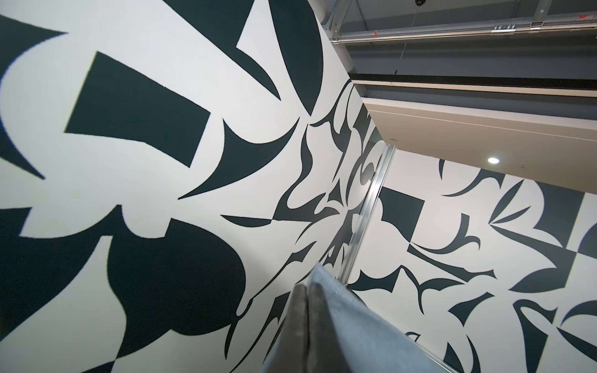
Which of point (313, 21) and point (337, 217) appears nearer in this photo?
point (313, 21)

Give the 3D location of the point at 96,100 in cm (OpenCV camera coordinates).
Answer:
(-16.8, -5.9, 16.8)

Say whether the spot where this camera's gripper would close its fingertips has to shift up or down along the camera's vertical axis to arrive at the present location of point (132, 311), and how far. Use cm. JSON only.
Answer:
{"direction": "down", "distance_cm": 8.8}

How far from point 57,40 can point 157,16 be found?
71 mm

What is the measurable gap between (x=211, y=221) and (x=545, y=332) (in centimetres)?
78.1

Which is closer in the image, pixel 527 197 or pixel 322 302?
pixel 322 302

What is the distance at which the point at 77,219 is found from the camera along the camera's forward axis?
0.586 feet

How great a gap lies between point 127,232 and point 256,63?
23.0 centimetres

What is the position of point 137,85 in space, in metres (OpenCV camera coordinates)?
(-0.149, -0.078, 0.185)

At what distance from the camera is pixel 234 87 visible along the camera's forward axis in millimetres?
255

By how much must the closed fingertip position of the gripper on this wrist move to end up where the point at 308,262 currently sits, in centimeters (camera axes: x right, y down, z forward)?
(1.0, 15.1, 44.6)

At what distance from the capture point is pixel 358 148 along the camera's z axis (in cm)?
58.0

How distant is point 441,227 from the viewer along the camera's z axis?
0.638 meters

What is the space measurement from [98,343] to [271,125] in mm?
304

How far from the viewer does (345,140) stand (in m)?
0.505

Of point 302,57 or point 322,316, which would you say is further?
point 302,57

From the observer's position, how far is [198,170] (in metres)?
0.249

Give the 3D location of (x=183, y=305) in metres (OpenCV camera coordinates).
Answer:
(-0.165, 0.160, 0.284)

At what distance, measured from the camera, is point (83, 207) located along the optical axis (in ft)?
0.587

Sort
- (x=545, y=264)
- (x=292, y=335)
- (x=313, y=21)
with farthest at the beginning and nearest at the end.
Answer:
(x=545, y=264) → (x=313, y=21) → (x=292, y=335)

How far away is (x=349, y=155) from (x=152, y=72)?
0.442 meters

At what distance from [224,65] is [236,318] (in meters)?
0.388

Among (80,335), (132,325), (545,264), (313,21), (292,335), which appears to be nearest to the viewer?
(292,335)

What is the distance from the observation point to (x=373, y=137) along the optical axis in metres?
0.640

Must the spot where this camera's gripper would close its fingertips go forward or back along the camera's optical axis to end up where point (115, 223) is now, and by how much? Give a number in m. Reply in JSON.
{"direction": "forward", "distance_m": 0.106}

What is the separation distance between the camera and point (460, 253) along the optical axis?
60.3cm

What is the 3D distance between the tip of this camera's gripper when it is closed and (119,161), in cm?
20.4
